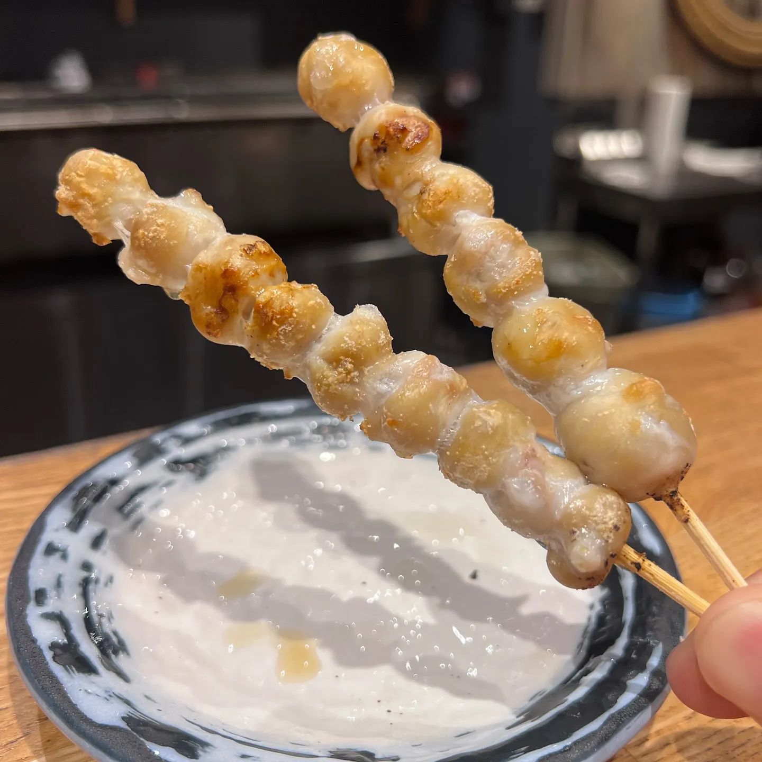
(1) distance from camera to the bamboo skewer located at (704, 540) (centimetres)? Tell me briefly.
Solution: Somewhere near 19.9 cm.
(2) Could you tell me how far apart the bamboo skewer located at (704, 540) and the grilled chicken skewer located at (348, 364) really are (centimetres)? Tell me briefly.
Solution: Roughly 7.4 cm in a straight line.
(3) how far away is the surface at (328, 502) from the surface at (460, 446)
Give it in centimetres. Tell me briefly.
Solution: 7.8 cm
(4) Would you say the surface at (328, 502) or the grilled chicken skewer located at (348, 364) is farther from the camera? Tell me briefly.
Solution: The surface at (328, 502) is farther.
